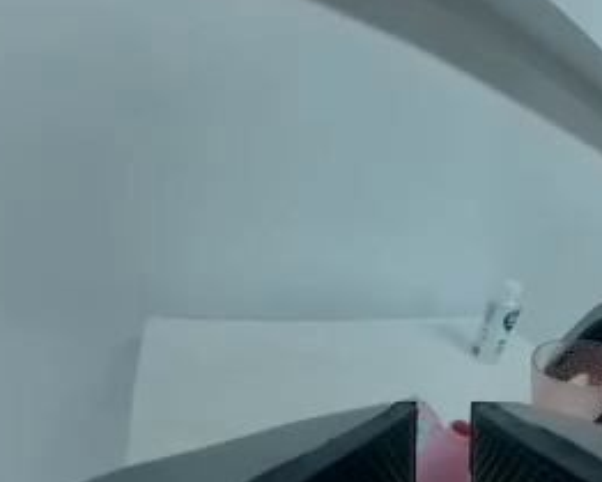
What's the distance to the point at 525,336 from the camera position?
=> 93.7 cm.
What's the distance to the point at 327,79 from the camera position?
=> 58.7 cm.
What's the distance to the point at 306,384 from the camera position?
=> 52.3 cm.
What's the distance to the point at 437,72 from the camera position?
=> 60.9 cm.
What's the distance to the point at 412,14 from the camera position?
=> 56.2 cm.
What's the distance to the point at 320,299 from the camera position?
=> 73.2 cm.
